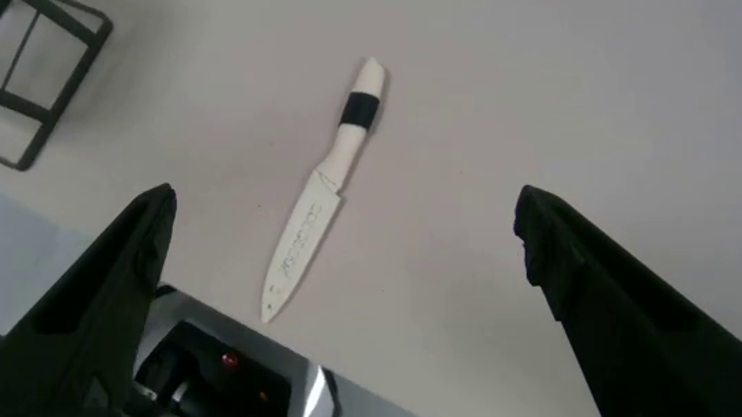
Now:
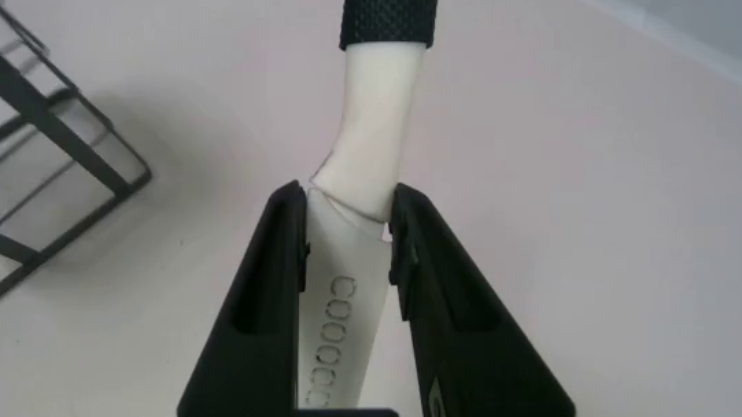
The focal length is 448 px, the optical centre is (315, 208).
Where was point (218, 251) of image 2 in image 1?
[185, 54]
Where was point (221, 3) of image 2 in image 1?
out of view
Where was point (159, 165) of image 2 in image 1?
[113, 9]
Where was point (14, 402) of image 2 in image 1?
[82, 220]
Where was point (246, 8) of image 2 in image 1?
out of view
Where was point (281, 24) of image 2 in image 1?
out of view
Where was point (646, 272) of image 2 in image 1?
out of view
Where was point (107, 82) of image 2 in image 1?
out of view
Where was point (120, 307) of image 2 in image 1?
[128, 126]
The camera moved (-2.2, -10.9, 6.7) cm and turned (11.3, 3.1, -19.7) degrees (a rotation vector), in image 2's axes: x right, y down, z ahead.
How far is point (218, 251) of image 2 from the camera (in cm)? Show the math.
Same point in image 1: (185, 54)
Lens distortion: small
Corrected for the turn = (185, 54) rotated by (-11.3, -3.1, 19.7) degrees = (209, 108)
Shift in y = 108 - 251 = -143 px
Pixels from centre = 108 - 208 = -100 px
Depth = (focal length · move down - pixels from centre · move ahead) / shift = (448 · (-10.9) - (-100) · 6.7) / (-143) = (-4883.2 - (-670)) / (-143) = -4213.2 / (-143) = 29.5 cm
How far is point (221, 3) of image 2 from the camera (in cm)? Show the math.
Same point in image 1: out of view, so can't triangulate
Depth ≈ 36.2 cm
